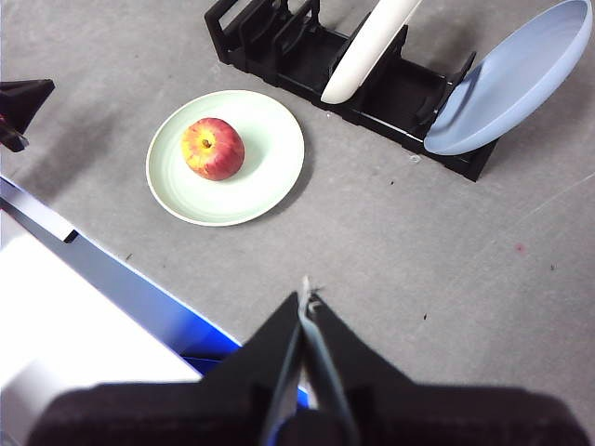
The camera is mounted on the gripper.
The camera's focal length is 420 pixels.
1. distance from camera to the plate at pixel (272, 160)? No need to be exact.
21in
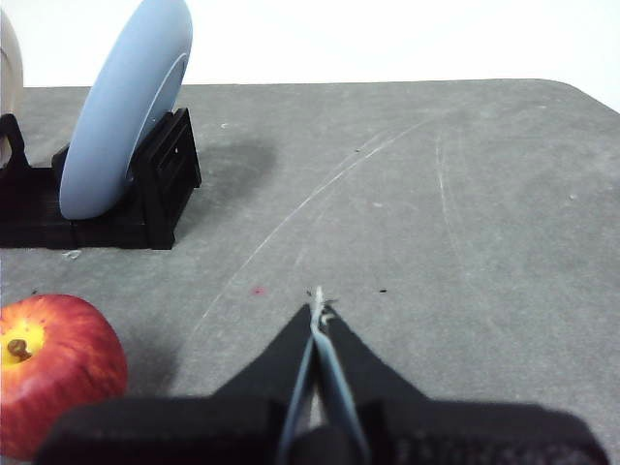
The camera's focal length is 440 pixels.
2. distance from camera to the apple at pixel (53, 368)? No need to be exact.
7in
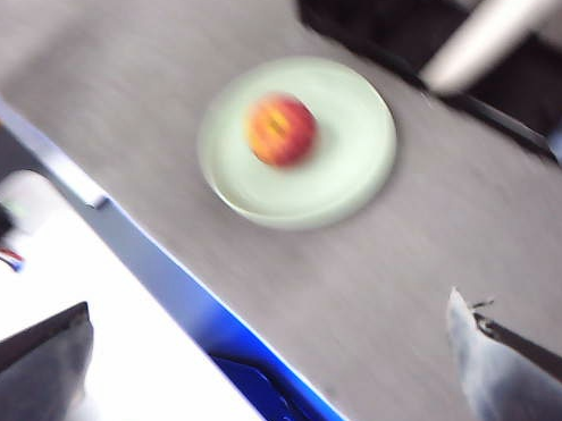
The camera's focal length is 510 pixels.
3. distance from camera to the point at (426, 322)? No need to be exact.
18in
